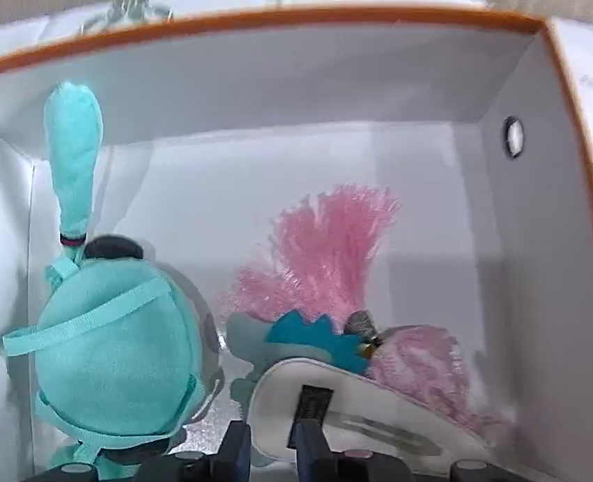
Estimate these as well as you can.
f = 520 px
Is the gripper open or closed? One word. Open
Now find how far the point seen at (427, 372) is from the white underside seen at (342, 407). roughly 56 mm
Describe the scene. A white box with an orange rim is seen from above with several soft items inside. A round teal plush item with straps lies on one side, and pink tassel-like strands lie near a white-bottomed item on the other. Black gripper fingers show at the bottom edge.
How far into the scene is pixel (396, 120), counting from the camera? roughly 297 mm
How far does the teal round plush seen at (112, 359) lie from the point of view of this shot? roughly 235 mm
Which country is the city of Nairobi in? Nairobi is in Kenya.
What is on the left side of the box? A round teal plush item with straps
